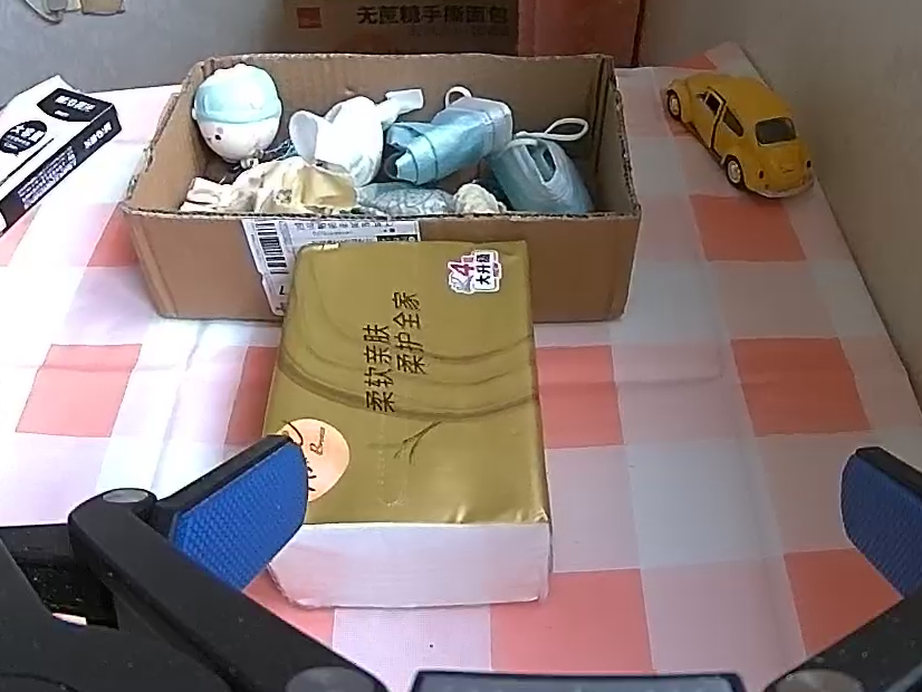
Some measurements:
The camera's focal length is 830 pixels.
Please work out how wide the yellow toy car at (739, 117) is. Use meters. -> 0.052 meters.
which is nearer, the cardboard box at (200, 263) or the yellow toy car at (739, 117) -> The cardboard box.
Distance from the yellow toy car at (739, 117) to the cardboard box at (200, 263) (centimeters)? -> 30.0 centimeters.
